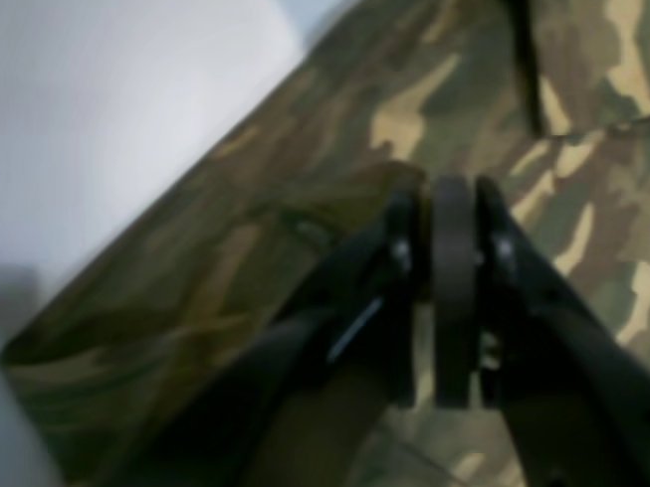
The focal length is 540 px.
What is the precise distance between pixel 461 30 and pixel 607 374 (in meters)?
0.169

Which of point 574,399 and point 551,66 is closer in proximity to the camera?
point 574,399

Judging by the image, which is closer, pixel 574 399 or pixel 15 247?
pixel 574 399

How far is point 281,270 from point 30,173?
0.078 meters

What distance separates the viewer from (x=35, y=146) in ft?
0.603

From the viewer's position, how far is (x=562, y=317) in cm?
7.5

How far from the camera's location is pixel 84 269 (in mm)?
179

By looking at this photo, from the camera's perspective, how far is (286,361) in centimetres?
7.4

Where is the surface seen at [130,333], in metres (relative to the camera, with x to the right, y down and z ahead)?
(-0.056, 0.027, 0.179)

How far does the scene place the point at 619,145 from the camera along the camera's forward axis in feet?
0.670

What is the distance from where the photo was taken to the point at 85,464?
16.6 cm

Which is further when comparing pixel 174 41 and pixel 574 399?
pixel 174 41

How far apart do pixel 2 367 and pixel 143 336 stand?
3.6 centimetres

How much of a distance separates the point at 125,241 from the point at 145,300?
0.019 meters

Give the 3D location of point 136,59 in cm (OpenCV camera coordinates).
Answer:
(-5.9, -6.0, 19.1)

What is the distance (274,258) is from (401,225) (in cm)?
9.0

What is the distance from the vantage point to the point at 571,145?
0.201 meters

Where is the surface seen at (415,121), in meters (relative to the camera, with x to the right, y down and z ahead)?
(0.033, -0.044, 0.194)

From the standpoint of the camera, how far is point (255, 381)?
7.1 cm

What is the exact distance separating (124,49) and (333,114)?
0.225ft

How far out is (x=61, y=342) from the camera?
6.90 inches
